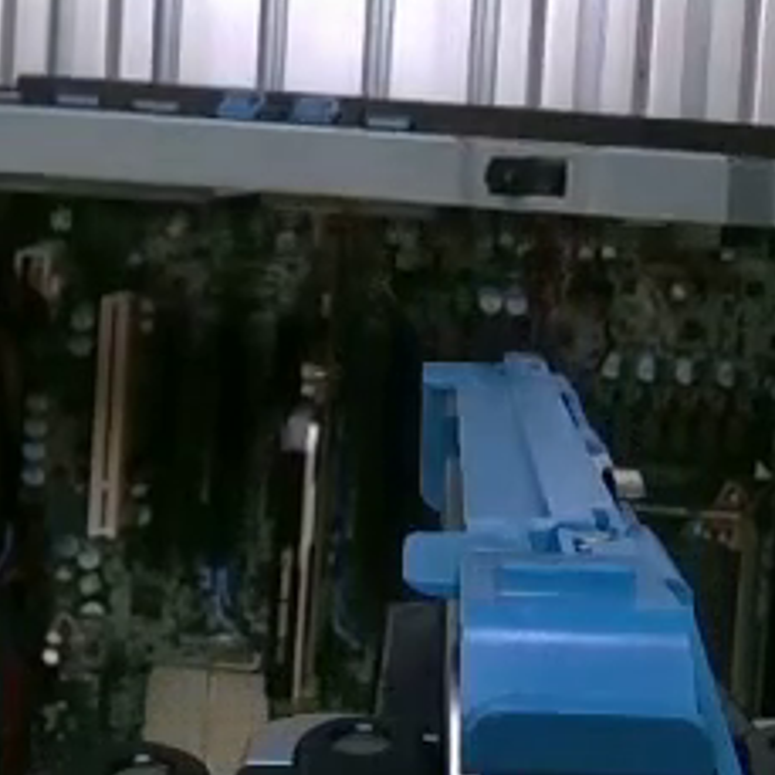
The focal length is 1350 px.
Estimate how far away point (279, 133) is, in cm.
32.8
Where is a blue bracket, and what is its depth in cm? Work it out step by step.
Position in the image: (583, 665)
Opposite edges: (462, 706), (706, 663)
Apparent span = sqrt((706 - 462)^2 + (706 - 663)^2) = 248 px
True span ≈ 2.1 cm
Depth = focal length * true span / apparent span = 1350 * 2.1 / 248 = 11.4 cm
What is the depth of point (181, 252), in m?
0.485
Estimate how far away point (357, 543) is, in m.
0.489
